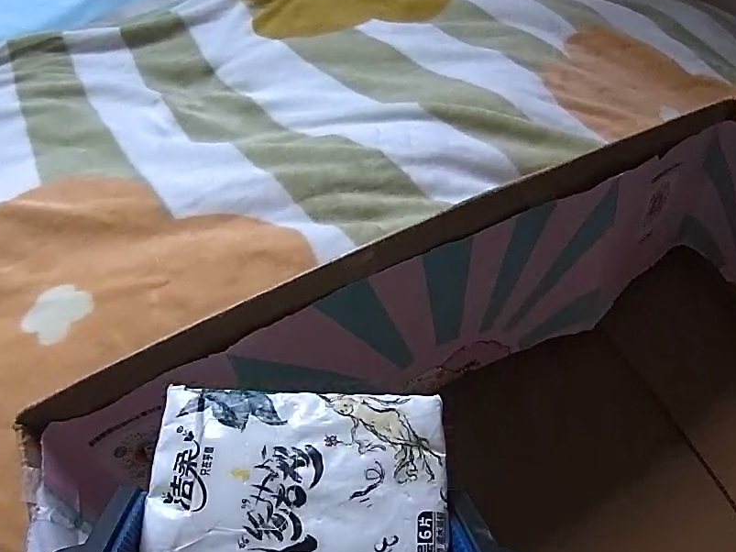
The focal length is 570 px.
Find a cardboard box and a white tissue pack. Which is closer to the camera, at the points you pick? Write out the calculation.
Cardboard box: at (613, 436), depth ≈ 21.6 cm
White tissue pack: at (298, 505), depth ≈ 10.5 cm
Compare the depths: 10.5 < 21.6
Closer: white tissue pack
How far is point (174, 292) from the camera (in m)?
0.30
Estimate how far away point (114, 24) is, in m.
0.63
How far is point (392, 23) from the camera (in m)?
0.50
